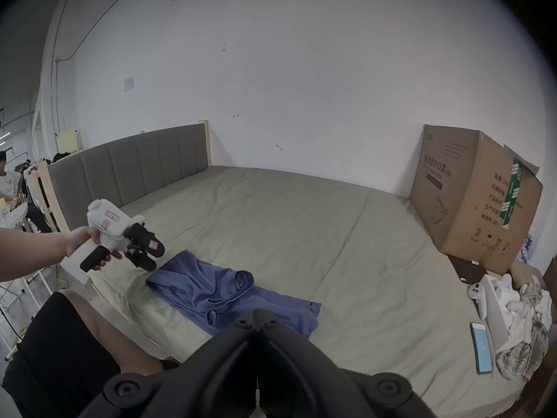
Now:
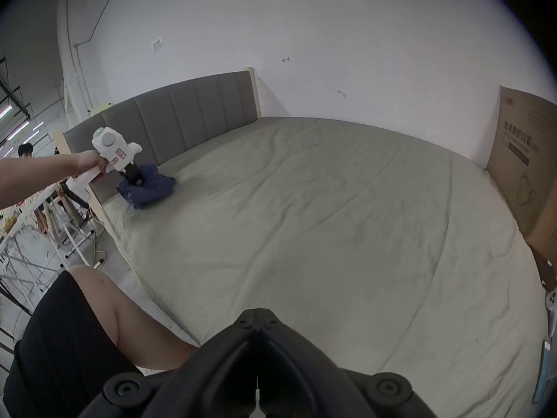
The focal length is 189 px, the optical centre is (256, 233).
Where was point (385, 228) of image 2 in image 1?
[286, 257]
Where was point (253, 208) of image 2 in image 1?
[196, 246]
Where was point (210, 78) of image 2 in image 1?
[171, 131]
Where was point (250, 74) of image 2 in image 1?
[204, 126]
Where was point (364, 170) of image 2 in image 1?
[282, 215]
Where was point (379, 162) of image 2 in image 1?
[296, 208]
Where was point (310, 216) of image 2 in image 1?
[234, 251]
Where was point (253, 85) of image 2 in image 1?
[206, 137]
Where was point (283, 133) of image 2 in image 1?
[226, 184]
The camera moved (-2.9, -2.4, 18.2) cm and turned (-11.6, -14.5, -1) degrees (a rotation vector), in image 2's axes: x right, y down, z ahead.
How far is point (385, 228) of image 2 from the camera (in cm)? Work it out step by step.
Same point in image 1: (286, 257)
Lens distortion: too large to triangulate
Estimated depth ≈ 30.5 cm
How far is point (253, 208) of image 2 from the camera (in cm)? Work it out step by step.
Same point in image 1: (196, 246)
Lens distortion: small
With the camera's turn undone = (196, 246) rotated by (11.6, 14.5, 1) degrees = (246, 207)
Shift in x = 246 − 253 = -7 px, too small to triangulate
Estimated depth ≈ 40.7 cm
